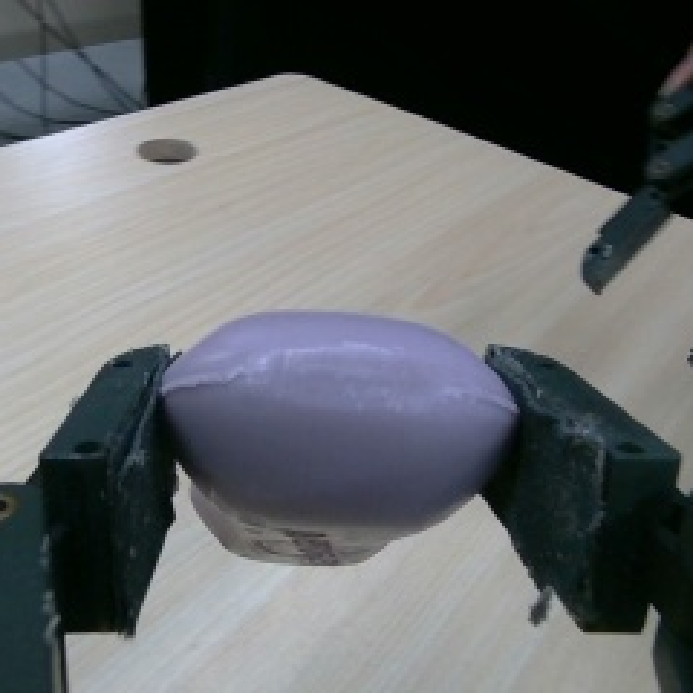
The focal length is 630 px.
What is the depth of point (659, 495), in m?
0.068
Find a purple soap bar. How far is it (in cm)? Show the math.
Pixel: (342, 414)
Endpoints: (177, 438), (509, 438)
Apparent size = 509 − 177 = 332 px
Actual size ≈ 4.4 cm
Depth = focal length × actual size / apparent size = 630 × 4.4 / 332 = 8.3 cm
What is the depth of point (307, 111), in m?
0.628
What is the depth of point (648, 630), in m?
0.233
